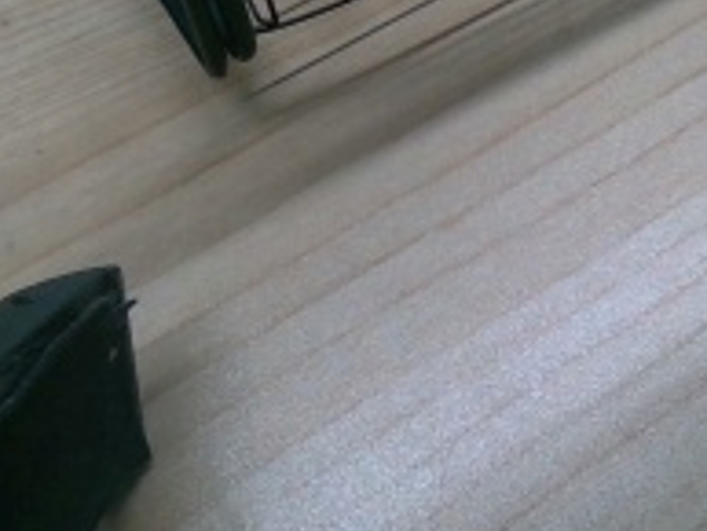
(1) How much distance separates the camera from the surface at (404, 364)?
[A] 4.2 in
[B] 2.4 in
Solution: A
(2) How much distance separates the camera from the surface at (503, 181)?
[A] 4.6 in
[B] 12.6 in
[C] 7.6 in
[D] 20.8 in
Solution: A
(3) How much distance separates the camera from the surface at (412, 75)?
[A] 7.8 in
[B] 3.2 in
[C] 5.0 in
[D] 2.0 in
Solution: C
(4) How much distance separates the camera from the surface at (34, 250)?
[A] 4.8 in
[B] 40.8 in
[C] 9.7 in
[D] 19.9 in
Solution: A
